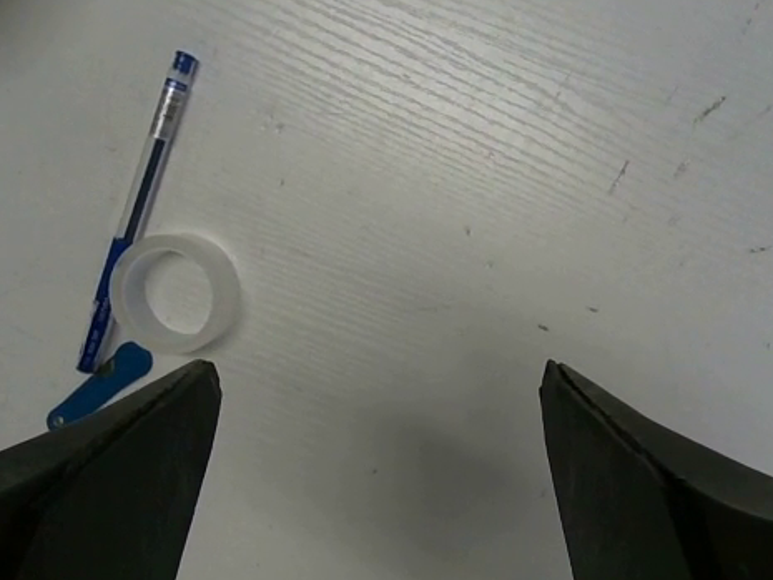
What is the lateral distance, with direction, from the gripper tips to the blue pen @ column 178, row 82 in mm? For the blue pen @ column 178, row 82: 91 millimetres to the left.
What is the remaining forward travel for the fingers to reach the blue pen @ column 178, row 82 in mm? About 165 millimetres along the axis.
